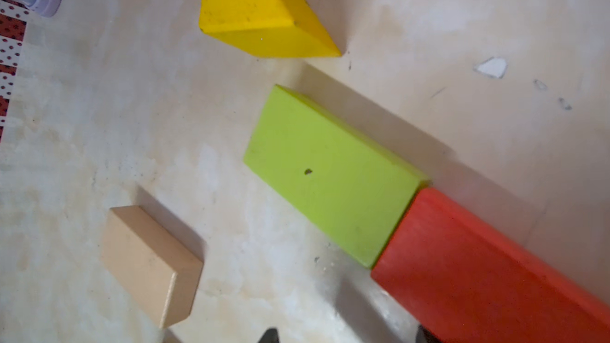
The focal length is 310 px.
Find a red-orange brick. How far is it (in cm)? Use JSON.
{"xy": [519, 318], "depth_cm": 7.3}
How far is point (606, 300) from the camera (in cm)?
7.7
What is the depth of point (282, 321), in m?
0.12
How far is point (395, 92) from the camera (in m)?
0.10
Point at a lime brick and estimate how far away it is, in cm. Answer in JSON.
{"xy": [329, 175], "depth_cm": 9.7}
